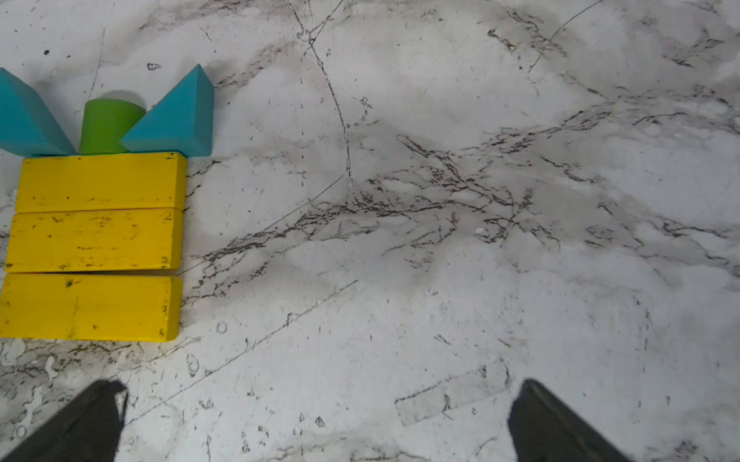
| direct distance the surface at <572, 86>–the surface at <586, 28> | 38 mm |
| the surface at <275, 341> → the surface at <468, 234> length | 116 mm |
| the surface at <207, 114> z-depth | 221 mm |
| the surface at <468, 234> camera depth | 232 mm |
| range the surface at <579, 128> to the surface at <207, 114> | 213 mm |
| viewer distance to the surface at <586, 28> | 254 mm |
